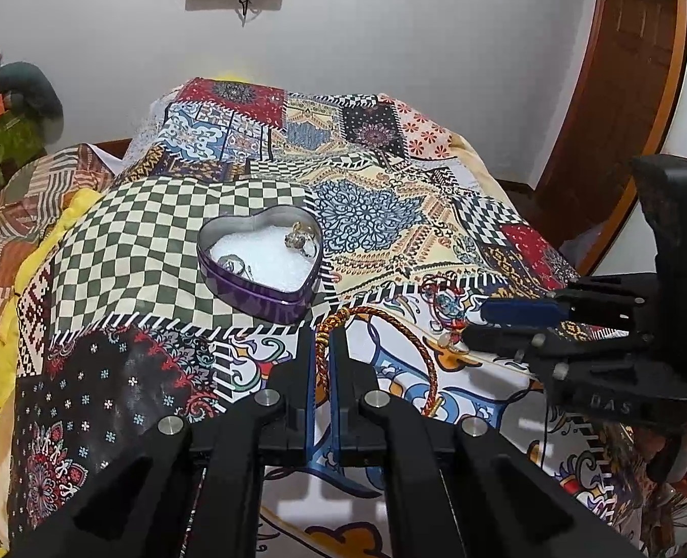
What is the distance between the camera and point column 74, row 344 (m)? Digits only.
0.156
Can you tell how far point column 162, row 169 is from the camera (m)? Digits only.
0.345
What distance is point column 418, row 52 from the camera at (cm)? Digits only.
119.4
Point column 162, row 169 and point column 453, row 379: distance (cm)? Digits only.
40.5
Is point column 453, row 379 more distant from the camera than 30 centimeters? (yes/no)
No
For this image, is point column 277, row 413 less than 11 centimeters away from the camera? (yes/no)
Yes
